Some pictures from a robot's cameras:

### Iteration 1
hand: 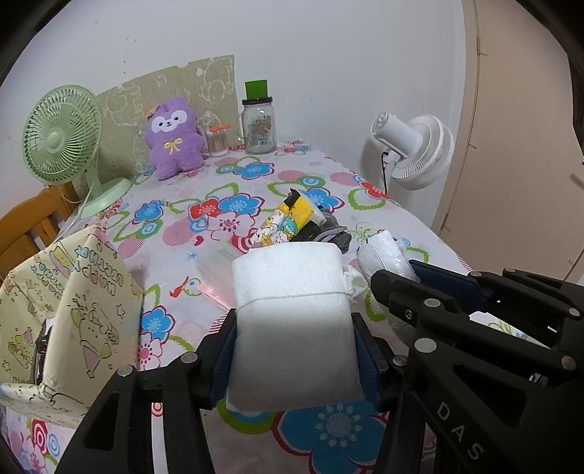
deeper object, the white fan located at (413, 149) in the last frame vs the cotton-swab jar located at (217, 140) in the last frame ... The white fan.

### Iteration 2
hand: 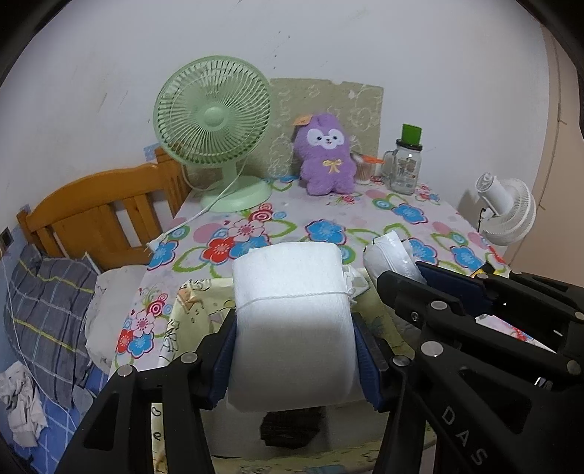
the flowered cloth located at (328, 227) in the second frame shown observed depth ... 17 in.
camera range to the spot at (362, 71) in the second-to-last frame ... 24 in.
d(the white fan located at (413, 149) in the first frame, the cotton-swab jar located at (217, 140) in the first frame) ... 23 in.
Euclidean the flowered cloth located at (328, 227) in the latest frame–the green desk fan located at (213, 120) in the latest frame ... 11 in.
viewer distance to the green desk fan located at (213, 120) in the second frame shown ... 13 in.
